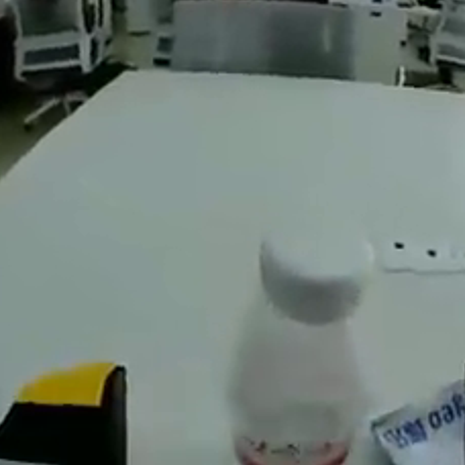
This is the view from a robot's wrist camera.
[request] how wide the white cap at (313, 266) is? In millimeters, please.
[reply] Somewhere near 28mm.
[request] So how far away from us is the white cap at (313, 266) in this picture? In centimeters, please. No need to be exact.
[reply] Approximately 11cm.
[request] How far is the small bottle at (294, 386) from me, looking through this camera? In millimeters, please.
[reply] Estimated at 121mm.
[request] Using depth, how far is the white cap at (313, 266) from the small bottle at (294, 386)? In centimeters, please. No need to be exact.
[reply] My estimate is 4cm.
